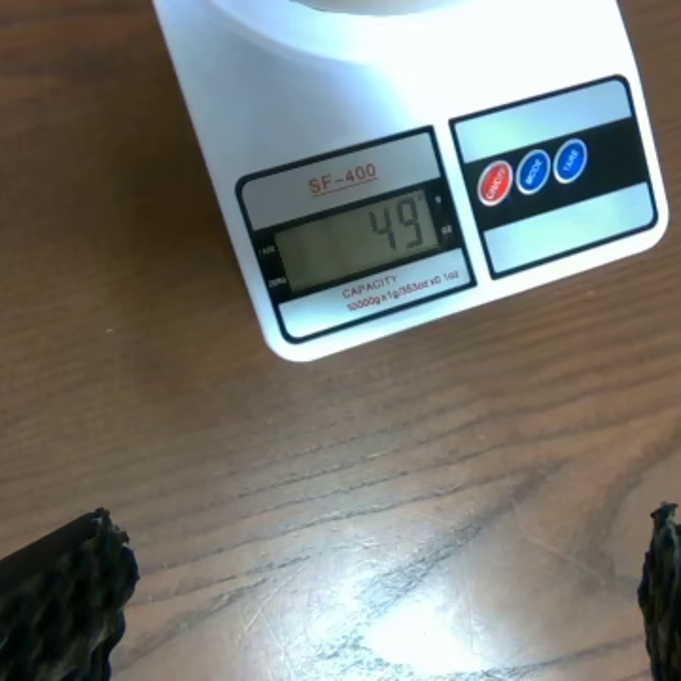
Q1. do i go right to grab the scale at pixel <428, 135>?
A1. yes

Q2. How far must you still advance to be level with the scale at pixel <428, 135> in centimeters? Spell it out.
A2. fourteen centimetres

Q3. Which one, up or down in the camera frame, makes the tool point straight at the scale at pixel <428, 135>?
A3. up

